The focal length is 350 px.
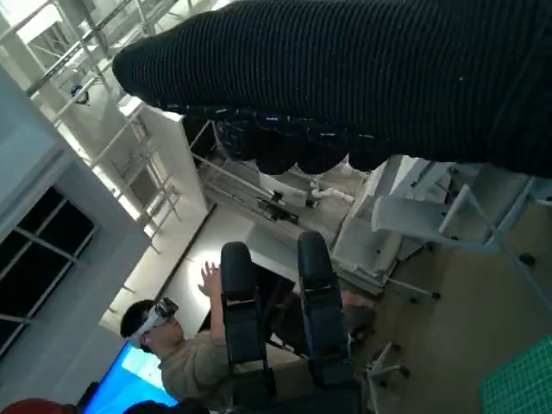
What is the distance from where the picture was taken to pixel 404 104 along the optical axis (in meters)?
0.069

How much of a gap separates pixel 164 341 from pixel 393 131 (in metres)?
1.312

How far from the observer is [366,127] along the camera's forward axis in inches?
2.91

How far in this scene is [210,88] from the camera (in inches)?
3.22

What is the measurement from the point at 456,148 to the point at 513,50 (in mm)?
19

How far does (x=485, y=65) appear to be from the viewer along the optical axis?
6.0cm

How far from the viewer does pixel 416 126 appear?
7.0 centimetres

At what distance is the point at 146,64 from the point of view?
8.5cm

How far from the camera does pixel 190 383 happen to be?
1.072 meters

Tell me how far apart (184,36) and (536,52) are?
0.070 m

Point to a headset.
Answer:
[157,316]

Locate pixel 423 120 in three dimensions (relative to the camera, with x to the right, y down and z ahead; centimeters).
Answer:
(3.0, -1.7, 6.9)

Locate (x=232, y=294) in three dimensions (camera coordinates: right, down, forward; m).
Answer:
(-0.019, 0.039, 0.153)

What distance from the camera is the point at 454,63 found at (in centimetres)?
6.3
